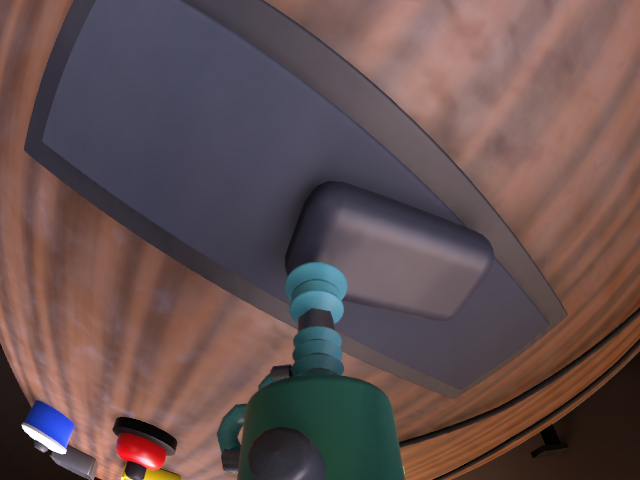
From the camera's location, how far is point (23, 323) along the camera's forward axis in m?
0.25

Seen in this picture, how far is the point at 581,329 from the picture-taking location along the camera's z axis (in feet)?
0.89

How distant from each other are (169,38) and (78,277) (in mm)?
210

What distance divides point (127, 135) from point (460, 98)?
0.18 metres

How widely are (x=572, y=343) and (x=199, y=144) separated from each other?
1.438 ft

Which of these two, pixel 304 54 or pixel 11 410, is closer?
pixel 304 54

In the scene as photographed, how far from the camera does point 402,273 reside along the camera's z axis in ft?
0.47

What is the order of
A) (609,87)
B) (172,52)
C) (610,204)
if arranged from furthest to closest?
(610,204), (609,87), (172,52)

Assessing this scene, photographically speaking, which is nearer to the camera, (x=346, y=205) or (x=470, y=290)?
(x=346, y=205)

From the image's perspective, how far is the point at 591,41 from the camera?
11.9cm

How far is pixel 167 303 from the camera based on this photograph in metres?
0.22

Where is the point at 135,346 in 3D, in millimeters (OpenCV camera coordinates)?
(-179, 103, 253)

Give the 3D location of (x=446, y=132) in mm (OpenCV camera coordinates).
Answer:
(72, -61, 160)

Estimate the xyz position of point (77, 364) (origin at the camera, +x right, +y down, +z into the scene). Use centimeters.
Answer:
(-30.0, 15.4, 28.1)

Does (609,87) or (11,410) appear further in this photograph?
(11,410)

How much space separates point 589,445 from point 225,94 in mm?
1712

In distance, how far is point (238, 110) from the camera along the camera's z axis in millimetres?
131

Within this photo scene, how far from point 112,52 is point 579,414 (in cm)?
178.1

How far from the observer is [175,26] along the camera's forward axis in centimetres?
10.7

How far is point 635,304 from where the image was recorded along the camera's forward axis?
0.859ft

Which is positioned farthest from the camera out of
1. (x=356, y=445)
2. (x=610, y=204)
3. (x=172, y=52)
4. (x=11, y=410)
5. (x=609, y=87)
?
(x=11, y=410)

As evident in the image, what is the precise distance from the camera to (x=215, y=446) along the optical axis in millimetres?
383

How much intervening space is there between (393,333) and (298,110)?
0.525 ft
